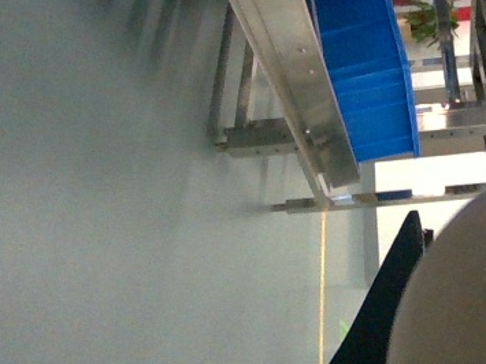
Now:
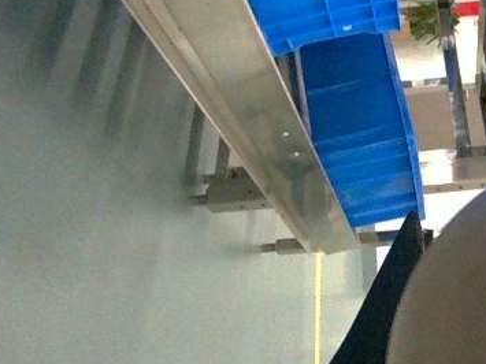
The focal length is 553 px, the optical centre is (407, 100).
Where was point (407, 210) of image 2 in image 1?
[403, 144]
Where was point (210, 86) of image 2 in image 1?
out of view
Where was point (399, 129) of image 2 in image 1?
[395, 62]
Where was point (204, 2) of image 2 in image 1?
out of view
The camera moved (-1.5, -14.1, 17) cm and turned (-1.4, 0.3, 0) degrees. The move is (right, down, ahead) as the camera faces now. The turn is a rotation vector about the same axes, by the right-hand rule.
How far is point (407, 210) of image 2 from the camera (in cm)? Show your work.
Match in image 1: (403, 144)
Lens distortion: small
Corrected for the turn = (403, 144) rotated by (1.4, -0.3, 0) degrees = (400, 130)
Shift in y = 130 - 210 = -80 px
Pixels from centre = 130 - 100 = 30 px
Depth = (focal length * move down - pixels from centre * move ahead) / shift = (553 * (-14.1) - 30 * 17) / (-80) = (-7797.3 - 510) / (-80) = -8307.3 / (-80) = 103.8 cm
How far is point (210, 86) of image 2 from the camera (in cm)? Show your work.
Match in image 1: out of view, so can't triangulate
Estimated depth ~ 56.7 cm
